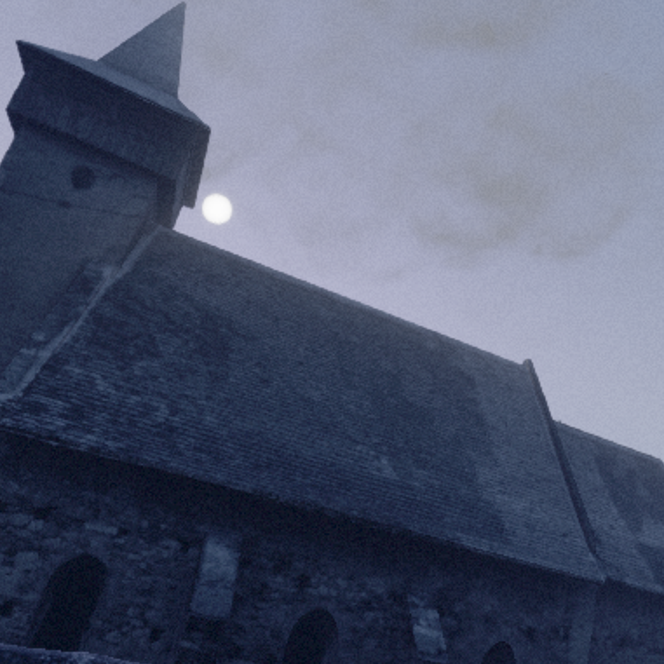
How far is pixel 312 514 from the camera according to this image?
36.6 ft

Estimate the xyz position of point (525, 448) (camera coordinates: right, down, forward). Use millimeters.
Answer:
(5508, 3342, 15106)

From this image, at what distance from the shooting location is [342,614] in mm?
10849

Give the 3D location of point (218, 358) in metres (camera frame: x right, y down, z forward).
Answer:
(-2.50, 0.65, 13.04)

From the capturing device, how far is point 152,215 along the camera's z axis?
15909 mm

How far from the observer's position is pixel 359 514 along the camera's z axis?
10.9 metres

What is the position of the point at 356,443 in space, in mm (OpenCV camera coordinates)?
(617, 2608, 12700)

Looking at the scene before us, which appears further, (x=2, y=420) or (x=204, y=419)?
(x=204, y=419)

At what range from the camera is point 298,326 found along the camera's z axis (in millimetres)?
15164

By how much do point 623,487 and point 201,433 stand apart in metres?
13.2

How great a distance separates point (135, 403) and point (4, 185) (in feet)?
20.4

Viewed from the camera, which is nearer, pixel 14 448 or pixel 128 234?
pixel 14 448

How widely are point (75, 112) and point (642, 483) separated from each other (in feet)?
63.4

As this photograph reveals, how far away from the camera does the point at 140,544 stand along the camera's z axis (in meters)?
10.2

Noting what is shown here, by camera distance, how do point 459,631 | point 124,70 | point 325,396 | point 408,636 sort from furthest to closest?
point 124,70 > point 325,396 > point 459,631 > point 408,636

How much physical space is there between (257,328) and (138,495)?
5302mm

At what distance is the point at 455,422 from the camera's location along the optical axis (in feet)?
48.4

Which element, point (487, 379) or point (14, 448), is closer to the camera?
point (14, 448)

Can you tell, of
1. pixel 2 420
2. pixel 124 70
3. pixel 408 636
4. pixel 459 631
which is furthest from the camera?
pixel 124 70

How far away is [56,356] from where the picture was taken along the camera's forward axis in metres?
11.3

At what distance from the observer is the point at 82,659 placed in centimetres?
633

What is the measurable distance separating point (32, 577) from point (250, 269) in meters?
9.22

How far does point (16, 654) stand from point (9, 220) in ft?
32.7
